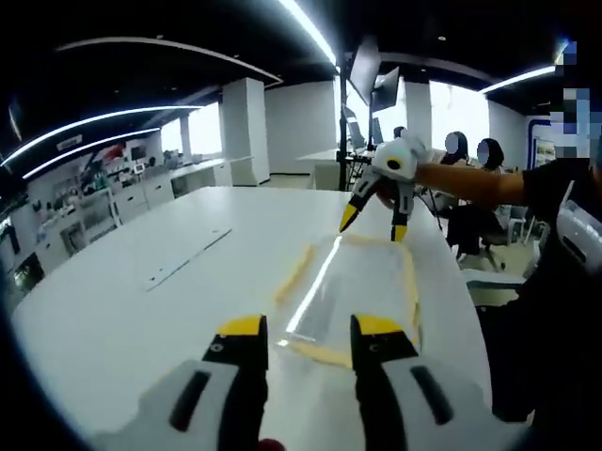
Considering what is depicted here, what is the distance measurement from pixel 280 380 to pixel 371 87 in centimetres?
134.6

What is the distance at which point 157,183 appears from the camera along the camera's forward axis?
1.963m

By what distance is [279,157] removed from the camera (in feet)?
16.623

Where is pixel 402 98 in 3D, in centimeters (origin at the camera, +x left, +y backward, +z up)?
(-240.2, -377.5, 314.4)

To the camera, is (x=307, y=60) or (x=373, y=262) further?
(x=307, y=60)

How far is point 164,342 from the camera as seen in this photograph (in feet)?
0.630

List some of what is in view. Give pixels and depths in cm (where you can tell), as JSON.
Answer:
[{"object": "white table", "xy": [141, 310]}, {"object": "clear plastic storage box", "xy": [356, 287]}, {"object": "long flat strip", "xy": [188, 258], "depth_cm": 39.6}, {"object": "stand", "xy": [344, 105], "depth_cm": 80.9}]

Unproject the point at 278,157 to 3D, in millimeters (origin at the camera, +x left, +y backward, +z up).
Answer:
(711, -5072, 1796)

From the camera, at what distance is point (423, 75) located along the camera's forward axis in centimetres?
317.1

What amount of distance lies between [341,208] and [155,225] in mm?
681

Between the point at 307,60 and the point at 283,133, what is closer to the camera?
the point at 307,60

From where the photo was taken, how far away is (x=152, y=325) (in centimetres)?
21.4

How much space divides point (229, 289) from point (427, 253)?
1.325ft

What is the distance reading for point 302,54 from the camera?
2.895 meters

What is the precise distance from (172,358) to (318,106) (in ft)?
17.193

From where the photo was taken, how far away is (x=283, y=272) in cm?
35.2

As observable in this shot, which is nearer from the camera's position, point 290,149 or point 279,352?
point 279,352

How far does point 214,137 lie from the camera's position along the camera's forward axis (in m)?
4.735
